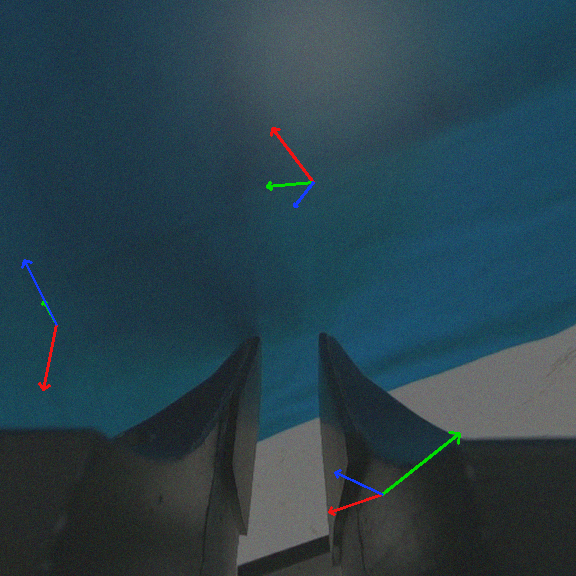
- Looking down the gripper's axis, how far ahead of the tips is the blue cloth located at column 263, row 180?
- 16 mm
